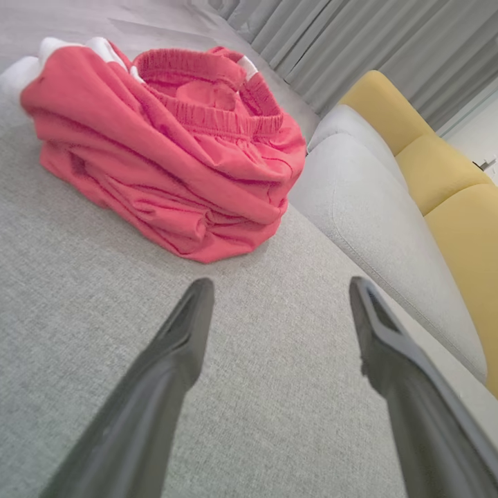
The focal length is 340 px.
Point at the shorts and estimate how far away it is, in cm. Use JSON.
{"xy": [171, 146], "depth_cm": 19.8}
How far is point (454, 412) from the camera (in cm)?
6.1
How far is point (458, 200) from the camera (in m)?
1.55
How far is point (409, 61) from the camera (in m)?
3.17
